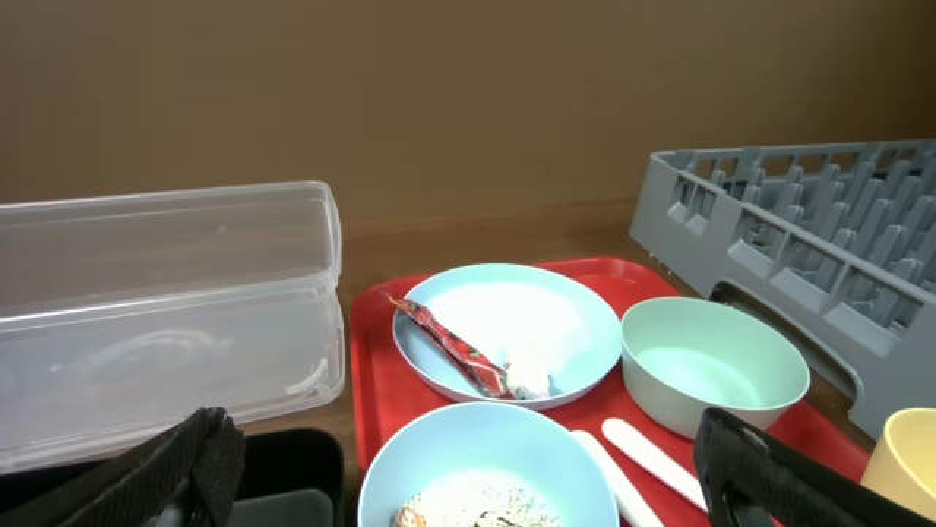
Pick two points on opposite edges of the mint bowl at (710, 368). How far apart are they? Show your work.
Physical size ≈ 11.6 cm
Opposite edges: (623, 368), (808, 368)
Size in the image = 808 - 623 = 185 px
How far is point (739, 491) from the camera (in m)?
0.08
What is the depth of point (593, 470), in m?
0.25
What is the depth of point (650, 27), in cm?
57.9
